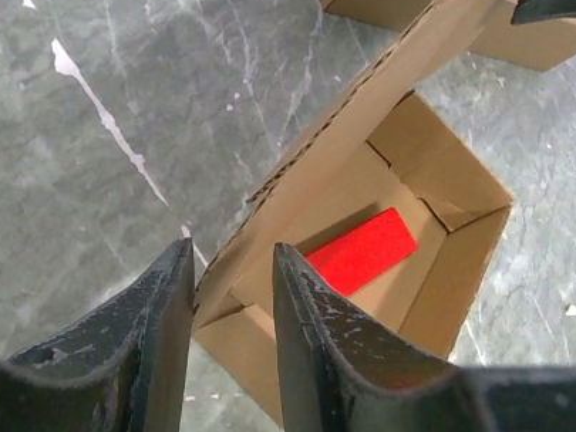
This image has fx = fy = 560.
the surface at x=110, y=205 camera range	25 cm
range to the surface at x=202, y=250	27 cm
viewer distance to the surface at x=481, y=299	37 cm
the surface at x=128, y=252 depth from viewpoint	25 cm
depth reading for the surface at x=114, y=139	26 cm
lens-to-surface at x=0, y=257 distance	22 cm
